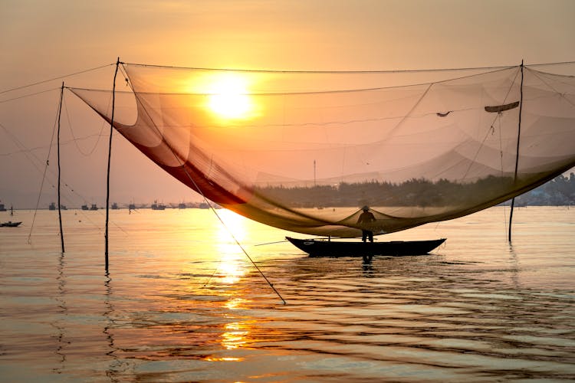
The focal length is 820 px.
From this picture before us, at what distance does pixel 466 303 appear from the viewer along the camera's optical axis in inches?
767

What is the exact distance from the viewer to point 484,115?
21.5m

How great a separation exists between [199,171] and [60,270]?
1491cm

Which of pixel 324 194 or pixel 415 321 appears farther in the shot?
pixel 324 194

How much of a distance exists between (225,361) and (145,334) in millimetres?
3204

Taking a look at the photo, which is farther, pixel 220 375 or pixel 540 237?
pixel 540 237

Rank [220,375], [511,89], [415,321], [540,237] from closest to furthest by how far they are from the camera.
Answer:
[220,375]
[415,321]
[511,89]
[540,237]

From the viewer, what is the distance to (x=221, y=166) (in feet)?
68.1

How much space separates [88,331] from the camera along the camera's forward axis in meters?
15.7

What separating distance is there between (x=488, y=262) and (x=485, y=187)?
1538 centimetres

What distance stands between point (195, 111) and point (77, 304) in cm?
570

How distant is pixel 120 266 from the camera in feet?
118

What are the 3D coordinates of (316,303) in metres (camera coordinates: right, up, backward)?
(0.69, -2.70, -19.70)

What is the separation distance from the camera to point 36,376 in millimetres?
11695

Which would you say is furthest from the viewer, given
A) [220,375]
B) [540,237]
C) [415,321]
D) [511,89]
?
[540,237]

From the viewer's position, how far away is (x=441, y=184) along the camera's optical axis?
21766 mm

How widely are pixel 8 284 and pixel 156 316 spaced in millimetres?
11090

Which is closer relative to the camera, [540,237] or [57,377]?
[57,377]

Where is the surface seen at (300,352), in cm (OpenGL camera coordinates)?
(21, -257, -1305)

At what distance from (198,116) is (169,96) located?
858mm

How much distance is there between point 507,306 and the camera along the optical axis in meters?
18.9

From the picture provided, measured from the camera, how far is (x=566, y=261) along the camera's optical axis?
35.6 m

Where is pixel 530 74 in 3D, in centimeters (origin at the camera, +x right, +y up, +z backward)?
(631, 303, -2127)
